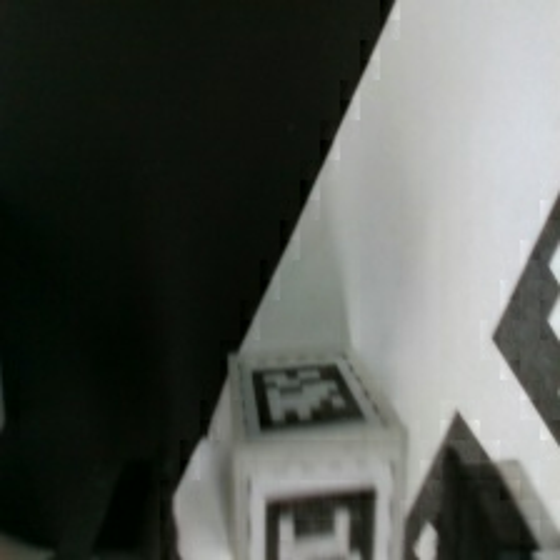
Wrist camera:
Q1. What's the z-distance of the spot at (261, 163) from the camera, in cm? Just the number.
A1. 8.9

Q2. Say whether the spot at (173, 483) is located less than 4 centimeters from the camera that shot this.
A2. no

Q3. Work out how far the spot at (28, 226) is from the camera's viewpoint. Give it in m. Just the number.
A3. 0.083

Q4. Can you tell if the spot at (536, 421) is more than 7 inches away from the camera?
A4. no

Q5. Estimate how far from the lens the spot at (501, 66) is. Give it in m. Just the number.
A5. 0.096

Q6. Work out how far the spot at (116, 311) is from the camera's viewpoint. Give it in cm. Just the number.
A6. 8.8

